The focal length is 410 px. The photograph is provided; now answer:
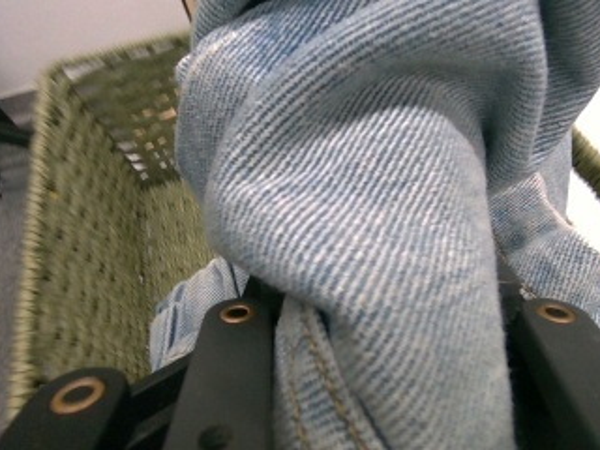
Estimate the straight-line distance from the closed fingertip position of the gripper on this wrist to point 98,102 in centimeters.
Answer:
23.5

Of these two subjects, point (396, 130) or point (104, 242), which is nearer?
point (396, 130)

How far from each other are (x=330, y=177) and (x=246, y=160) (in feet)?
0.04

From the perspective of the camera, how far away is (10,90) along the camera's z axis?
4.222 feet

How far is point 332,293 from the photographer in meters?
0.06

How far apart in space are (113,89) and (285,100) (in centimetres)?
24.8

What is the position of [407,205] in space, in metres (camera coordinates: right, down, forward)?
(0.016, -0.003, 0.061)

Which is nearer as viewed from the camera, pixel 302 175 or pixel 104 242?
pixel 302 175

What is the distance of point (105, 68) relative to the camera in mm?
258

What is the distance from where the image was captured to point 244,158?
64 mm

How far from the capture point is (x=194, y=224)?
315mm

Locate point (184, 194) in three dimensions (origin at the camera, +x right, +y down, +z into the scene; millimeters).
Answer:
(-91, -25, 332)

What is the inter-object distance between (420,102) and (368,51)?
1.2 cm

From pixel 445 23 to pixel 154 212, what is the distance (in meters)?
0.30

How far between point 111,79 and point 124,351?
167 mm

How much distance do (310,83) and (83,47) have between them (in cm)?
144.7

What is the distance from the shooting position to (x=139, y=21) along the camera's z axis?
1.24 m

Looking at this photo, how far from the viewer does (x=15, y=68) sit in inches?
48.95

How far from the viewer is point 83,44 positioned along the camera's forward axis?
4.080ft

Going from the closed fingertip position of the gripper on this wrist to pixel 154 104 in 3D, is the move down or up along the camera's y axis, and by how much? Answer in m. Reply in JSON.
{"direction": "up", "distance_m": 0.091}

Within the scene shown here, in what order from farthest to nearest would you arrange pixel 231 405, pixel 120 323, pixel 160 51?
pixel 160 51, pixel 120 323, pixel 231 405

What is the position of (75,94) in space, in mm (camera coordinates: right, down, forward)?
(-139, -81, 263)

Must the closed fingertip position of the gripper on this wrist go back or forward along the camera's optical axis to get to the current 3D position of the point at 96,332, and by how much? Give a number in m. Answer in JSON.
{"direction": "forward", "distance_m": 0.094}

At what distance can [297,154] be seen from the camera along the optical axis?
0.06 meters

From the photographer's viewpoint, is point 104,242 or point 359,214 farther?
point 104,242

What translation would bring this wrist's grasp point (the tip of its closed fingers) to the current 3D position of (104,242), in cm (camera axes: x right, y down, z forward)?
(-13.0, 0.3, 13.1)

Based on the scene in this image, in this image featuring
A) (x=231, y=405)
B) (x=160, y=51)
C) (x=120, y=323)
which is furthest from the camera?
(x=160, y=51)
